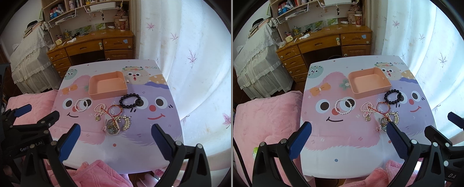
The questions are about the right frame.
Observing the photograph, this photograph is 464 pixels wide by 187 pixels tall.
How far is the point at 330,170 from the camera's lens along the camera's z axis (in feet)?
0.801

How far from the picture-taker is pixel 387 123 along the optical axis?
0.322m

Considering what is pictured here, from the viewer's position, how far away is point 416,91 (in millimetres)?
388

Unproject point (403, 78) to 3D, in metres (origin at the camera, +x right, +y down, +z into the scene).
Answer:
(0.325, -0.111, 0.439)

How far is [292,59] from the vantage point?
0.899m

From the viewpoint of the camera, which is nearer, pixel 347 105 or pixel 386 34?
pixel 347 105

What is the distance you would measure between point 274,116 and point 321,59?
1.127 metres

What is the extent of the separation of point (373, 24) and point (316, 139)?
1080 millimetres

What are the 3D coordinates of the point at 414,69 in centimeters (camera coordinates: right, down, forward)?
(42.4, -17.6, 42.8)

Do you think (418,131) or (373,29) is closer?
(418,131)

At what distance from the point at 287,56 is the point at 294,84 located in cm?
57.4

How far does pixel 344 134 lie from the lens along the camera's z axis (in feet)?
1.042

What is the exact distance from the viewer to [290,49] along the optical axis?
0.775m

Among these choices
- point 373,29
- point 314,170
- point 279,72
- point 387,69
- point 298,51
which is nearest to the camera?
point 314,170

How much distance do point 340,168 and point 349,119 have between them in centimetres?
20.4

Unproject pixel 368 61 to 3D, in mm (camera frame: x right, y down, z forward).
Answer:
(129, -235, 527)

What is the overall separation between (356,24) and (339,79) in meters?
0.891

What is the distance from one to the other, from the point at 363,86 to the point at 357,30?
2.374 feet

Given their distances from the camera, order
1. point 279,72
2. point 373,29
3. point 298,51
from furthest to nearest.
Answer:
point 279,72, point 298,51, point 373,29

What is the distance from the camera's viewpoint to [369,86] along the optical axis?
0.419 metres

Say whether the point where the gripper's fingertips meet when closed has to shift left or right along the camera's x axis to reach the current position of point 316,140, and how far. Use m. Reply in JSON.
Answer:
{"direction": "left", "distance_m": 0.123}

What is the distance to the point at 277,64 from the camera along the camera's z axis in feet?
2.920

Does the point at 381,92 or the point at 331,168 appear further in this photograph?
the point at 381,92

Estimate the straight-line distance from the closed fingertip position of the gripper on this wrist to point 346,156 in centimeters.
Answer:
23.1

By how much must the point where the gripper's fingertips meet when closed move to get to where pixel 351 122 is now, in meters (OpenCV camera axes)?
(0.013, 0.064, 0.210)

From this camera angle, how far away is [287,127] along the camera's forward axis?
487 millimetres

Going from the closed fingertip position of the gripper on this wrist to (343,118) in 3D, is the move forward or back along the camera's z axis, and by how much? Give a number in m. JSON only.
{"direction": "forward", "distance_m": 0.221}
